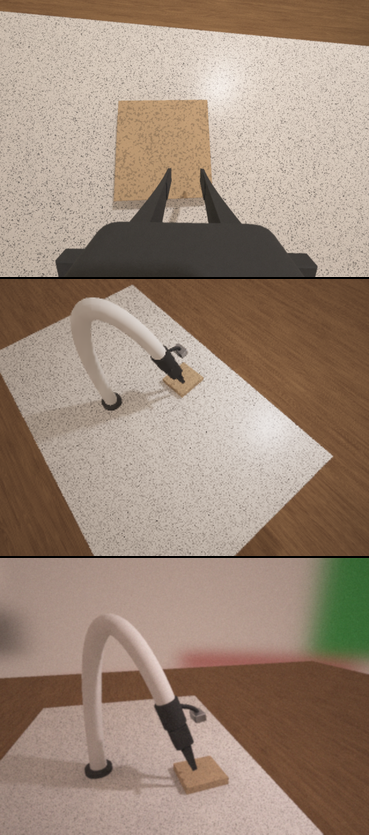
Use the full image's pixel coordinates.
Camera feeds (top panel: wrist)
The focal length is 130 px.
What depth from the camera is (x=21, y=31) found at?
237 mm

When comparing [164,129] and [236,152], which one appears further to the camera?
[236,152]

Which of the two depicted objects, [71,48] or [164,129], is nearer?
[164,129]

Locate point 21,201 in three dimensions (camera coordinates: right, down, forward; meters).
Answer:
(-0.238, 0.092, 0.196)

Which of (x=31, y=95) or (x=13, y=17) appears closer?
(x=31, y=95)

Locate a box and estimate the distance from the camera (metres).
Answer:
[161,147], 0.190 metres

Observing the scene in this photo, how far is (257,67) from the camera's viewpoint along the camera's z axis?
244mm

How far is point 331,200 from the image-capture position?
214 millimetres

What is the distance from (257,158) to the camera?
219mm

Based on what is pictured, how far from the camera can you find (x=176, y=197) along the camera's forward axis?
0.181 m

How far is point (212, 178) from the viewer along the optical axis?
21.2cm

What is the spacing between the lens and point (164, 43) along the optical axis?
24.4 cm

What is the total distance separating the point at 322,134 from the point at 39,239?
46.7 cm

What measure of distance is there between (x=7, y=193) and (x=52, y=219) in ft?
0.254

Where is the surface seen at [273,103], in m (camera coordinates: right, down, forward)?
(0.155, -0.061, 0.235)

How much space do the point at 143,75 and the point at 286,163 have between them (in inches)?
11.08

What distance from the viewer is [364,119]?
0.237m

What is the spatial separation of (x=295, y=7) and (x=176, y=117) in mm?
1544
